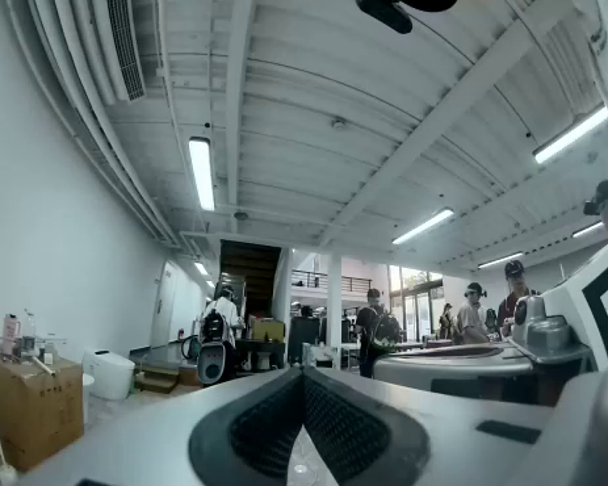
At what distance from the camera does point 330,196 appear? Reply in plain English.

I'd estimate 284 cm.

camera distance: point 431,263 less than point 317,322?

No

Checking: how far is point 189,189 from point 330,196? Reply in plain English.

That's roughly 204 cm.

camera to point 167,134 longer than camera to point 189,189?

No

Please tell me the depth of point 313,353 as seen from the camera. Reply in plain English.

Estimated at 271 cm.

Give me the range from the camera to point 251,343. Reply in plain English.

I'd estimate 251 cm.

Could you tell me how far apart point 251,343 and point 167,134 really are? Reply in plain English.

Best guess: 280 cm.

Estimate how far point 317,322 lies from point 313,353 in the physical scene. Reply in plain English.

It's about 91 cm.

